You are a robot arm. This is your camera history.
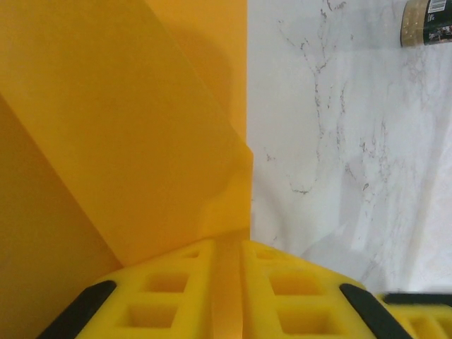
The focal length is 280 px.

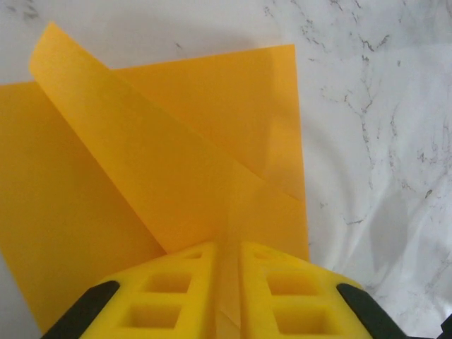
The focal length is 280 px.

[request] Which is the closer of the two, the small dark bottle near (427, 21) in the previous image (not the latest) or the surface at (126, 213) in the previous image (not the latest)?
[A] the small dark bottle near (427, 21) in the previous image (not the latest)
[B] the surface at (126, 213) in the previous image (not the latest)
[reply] B
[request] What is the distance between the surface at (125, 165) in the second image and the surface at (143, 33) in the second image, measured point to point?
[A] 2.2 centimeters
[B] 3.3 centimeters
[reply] B
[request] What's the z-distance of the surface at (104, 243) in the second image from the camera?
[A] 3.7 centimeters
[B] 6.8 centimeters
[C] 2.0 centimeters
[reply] B
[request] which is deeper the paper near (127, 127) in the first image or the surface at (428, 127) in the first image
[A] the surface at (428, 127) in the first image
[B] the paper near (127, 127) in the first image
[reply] A
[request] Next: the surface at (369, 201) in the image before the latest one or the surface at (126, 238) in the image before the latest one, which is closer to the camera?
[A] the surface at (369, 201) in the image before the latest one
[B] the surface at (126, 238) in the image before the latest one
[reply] B
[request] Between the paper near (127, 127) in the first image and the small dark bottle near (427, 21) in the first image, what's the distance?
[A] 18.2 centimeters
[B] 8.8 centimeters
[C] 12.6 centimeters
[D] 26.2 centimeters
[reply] D
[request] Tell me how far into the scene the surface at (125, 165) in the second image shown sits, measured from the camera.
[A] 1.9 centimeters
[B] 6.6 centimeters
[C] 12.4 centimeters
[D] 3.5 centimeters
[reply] B
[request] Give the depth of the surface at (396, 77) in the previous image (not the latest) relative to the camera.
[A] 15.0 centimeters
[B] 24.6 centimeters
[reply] B
